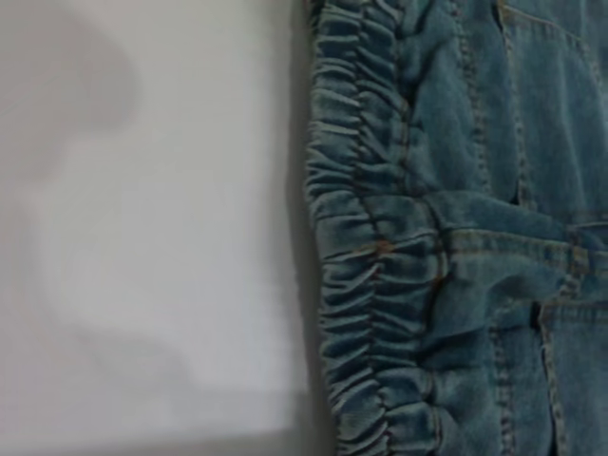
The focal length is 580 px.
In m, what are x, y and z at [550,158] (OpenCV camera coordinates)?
(0.136, -0.040, 0.315)

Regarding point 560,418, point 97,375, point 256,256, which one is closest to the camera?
point 97,375

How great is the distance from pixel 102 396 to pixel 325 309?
0.078m

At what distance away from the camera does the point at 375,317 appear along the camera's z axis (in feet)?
0.683

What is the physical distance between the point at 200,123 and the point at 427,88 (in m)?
0.105

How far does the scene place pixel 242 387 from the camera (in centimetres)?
19.1

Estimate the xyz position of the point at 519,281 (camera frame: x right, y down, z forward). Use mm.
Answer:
(86, 19, 229)

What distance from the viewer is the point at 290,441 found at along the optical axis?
0.198 meters

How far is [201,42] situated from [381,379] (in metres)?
0.135

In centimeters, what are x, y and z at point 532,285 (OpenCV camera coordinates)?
(9.3, 2.1, 23.3)

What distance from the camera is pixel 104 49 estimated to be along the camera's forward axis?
0.183 m

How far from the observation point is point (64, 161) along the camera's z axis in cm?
16.9

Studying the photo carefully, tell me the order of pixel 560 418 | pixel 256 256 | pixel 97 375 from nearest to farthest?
pixel 97 375, pixel 256 256, pixel 560 418

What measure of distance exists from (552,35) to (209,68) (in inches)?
8.97

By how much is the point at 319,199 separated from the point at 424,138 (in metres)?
0.064

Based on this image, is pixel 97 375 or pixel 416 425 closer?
pixel 97 375

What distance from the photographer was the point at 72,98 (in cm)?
17.4

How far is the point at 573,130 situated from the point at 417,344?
0.637 ft

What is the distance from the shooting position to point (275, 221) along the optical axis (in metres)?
0.212

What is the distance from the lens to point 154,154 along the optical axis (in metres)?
0.187

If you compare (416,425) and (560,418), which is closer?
(416,425)

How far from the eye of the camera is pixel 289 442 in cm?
19.8

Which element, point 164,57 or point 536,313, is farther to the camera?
point 536,313
